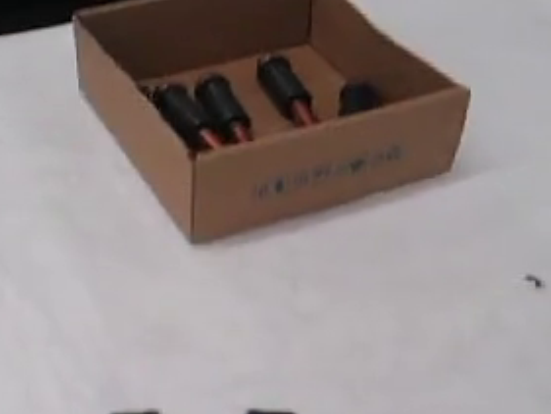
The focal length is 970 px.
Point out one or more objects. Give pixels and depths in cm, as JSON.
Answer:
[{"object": "box", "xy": [318, 175], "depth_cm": 45.2}]

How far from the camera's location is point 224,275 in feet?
1.409

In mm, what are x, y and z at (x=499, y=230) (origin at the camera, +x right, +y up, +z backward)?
(105, -11, -470)

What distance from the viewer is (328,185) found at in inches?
18.10

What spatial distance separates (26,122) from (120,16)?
0.076m

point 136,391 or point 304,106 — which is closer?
point 136,391

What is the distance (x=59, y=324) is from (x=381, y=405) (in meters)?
0.135

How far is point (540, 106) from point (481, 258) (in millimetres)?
140

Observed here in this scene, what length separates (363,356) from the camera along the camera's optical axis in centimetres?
39.9

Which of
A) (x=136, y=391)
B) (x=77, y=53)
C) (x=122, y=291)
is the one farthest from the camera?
(x=77, y=53)

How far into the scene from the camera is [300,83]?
531 mm

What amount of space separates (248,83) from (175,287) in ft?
0.566

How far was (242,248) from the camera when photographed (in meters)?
0.444

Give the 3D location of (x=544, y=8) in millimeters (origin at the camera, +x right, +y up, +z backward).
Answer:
(172, 128, -650)

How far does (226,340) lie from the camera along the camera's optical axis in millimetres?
398

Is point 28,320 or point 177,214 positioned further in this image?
point 177,214

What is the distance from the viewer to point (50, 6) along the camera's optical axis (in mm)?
617

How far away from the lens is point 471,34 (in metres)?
0.619
